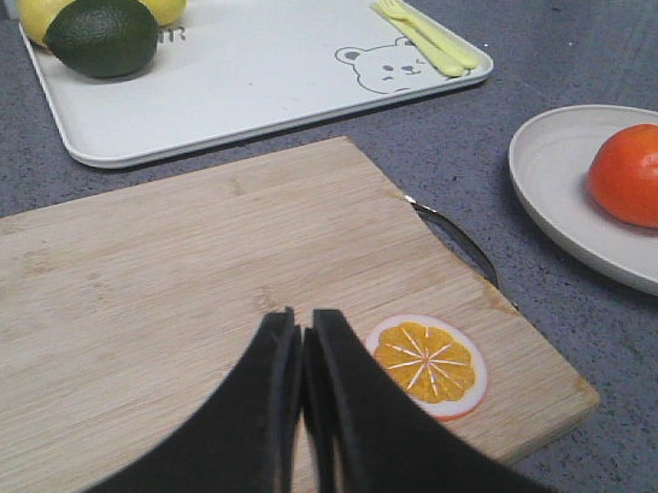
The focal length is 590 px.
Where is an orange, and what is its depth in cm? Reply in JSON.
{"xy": [636, 174], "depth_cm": 36.4}
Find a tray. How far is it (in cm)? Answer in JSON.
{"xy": [254, 64], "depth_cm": 53.4}
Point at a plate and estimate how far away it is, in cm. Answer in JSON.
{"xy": [554, 148], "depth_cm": 44.7}
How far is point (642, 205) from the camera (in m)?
0.37
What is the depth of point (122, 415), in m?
0.26
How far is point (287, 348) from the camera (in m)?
0.10
